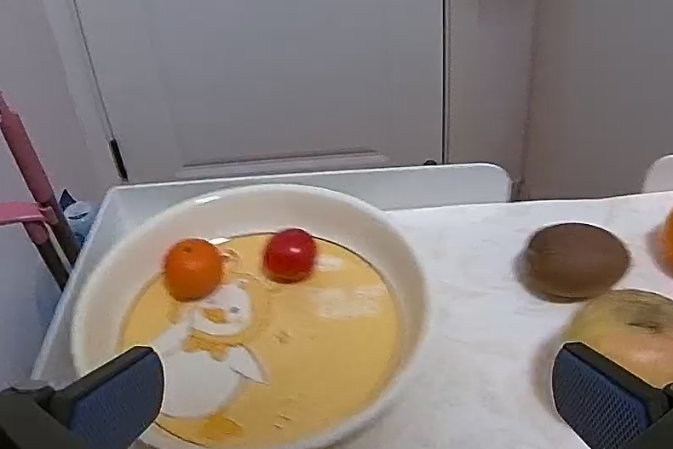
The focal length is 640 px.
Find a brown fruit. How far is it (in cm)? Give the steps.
Pixel: (567, 261)
Opposite edges: (575, 222), (575, 299)
Size in the image = 299 − 222 = 77 px
Real size ≈ 4.5 cm
Distance = focal length × real size / size in the image = 640 × 4.5 / 77 = 37.4 cm
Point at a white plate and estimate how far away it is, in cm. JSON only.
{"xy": [236, 211], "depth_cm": 40.6}
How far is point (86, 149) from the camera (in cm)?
136.6
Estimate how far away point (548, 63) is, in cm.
118.7
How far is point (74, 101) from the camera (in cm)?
129.4
